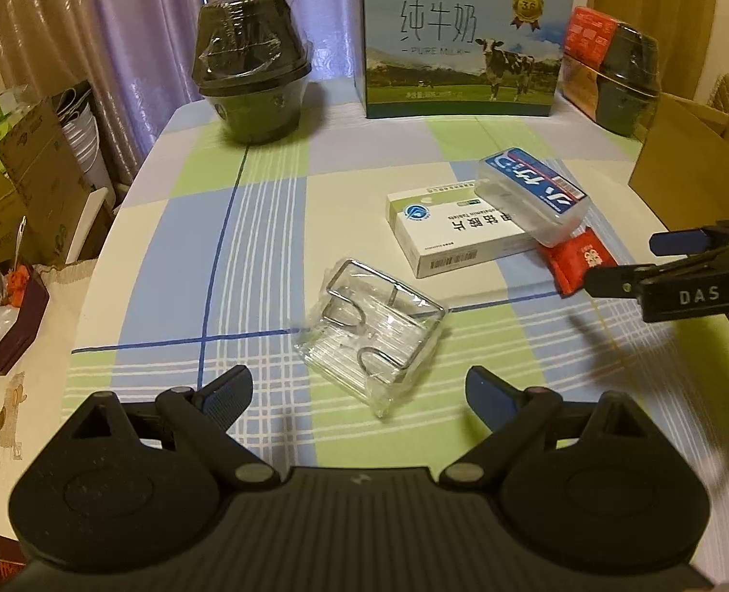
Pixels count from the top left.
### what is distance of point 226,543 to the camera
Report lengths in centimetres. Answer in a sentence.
The estimated depth of point 226,543 from the camera is 4.3 cm.

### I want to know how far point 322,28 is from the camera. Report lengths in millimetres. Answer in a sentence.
The distance between the lens and point 322,28 is 1026 mm.

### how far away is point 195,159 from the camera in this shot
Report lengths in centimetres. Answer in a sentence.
Point 195,159 lies at roughly 36.7 cm from the camera.

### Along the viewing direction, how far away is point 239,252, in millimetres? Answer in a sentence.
Measured from the camera, point 239,252 is 276 mm away.

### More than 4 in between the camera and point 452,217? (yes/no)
Yes.

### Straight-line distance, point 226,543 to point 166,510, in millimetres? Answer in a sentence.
Measured in 3D, the distance from point 226,543 to point 166,510 is 13 mm.

